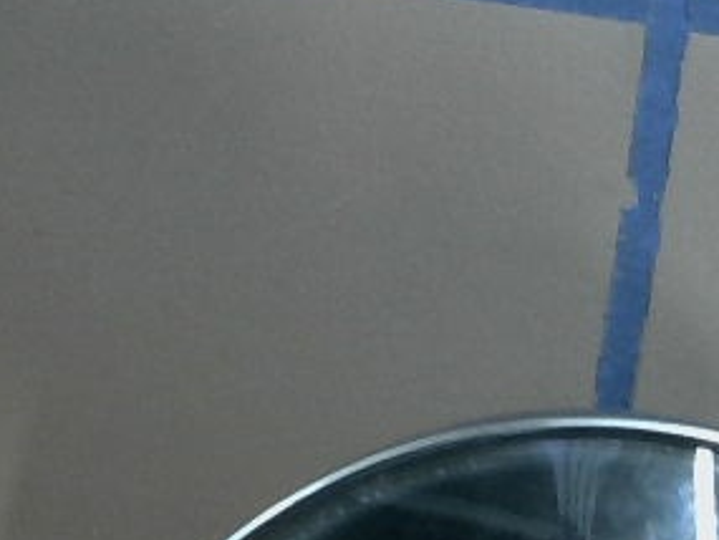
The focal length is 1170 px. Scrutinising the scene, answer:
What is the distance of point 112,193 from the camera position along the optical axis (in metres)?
0.281

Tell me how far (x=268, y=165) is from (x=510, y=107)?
5.8 cm

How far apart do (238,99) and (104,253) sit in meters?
0.047

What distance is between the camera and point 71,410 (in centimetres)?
27.8

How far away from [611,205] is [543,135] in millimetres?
23

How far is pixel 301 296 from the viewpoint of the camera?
0.903 feet

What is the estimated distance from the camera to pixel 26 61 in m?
0.285

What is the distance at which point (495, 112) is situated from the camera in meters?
0.274

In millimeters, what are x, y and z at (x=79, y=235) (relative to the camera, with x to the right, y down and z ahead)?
(-64, -8, 281)

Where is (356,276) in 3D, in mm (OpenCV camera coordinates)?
(0, 2, 274)

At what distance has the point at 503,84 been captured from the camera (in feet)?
0.899

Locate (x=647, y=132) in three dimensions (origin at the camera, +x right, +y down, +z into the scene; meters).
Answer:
(0.067, -0.032, 0.270)

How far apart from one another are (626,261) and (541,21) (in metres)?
0.059

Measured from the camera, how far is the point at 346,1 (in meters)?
0.279

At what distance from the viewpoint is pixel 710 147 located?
0.269 metres

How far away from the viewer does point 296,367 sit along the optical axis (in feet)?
0.899

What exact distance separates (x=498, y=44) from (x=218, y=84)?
0.065m

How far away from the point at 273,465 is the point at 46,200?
0.080 metres
